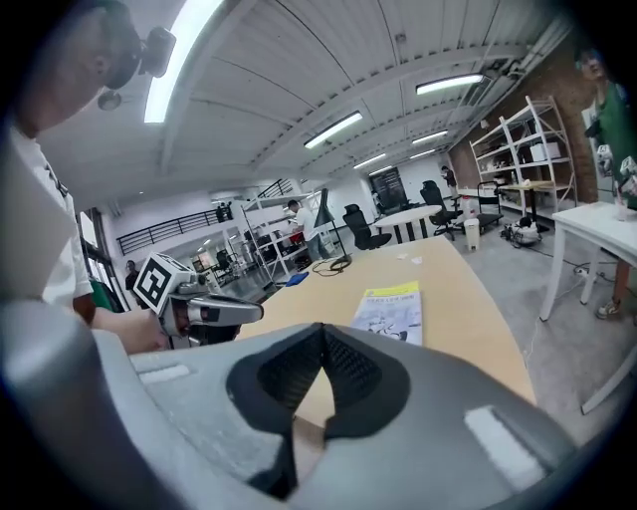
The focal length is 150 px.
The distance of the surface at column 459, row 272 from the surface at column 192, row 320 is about 68 centimetres.
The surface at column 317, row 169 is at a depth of 469 centimetres.
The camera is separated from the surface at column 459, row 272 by 41 centimetres.
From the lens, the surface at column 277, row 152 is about 249 centimetres away.
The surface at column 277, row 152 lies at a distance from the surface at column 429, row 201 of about 287 centimetres.
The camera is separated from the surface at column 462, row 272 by 40 centimetres.
